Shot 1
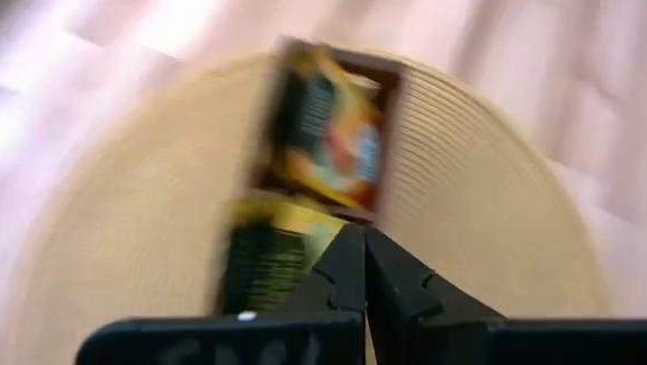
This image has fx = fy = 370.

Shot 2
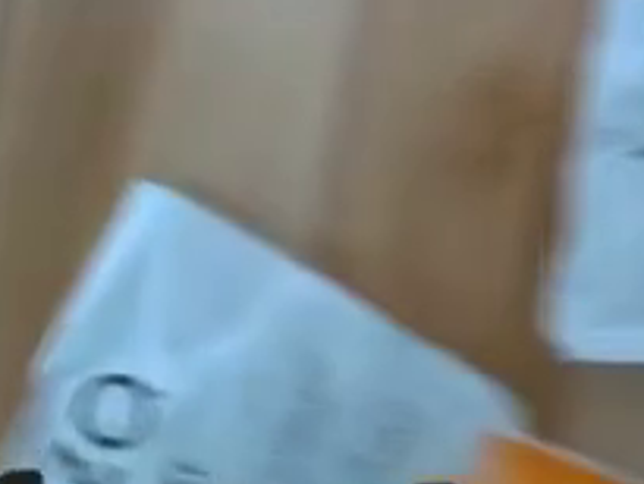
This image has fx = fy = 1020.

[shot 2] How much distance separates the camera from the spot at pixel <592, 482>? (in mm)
146 mm
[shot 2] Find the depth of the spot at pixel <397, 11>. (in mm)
138 mm
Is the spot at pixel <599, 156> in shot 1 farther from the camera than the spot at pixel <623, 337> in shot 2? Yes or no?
Yes
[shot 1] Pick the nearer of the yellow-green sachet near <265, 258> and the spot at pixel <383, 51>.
The yellow-green sachet near <265, 258>
